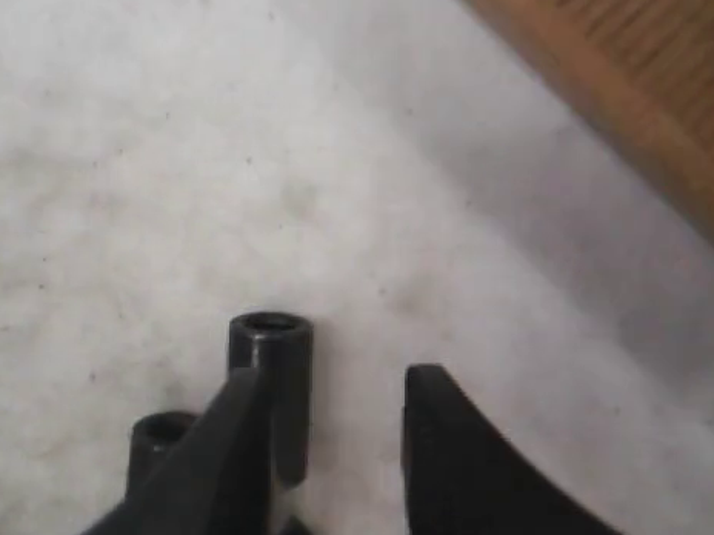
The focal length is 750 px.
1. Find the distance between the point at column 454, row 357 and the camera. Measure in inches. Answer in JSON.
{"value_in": 6.6}
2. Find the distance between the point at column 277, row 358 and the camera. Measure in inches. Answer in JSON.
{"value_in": 5.9}
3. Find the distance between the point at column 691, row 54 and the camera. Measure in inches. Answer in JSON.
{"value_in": 6.1}
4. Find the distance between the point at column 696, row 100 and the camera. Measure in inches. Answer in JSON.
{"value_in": 6.1}
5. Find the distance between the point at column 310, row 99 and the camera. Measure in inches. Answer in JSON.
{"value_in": 6.2}
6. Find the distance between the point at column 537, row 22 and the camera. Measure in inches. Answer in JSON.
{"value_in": 4.7}
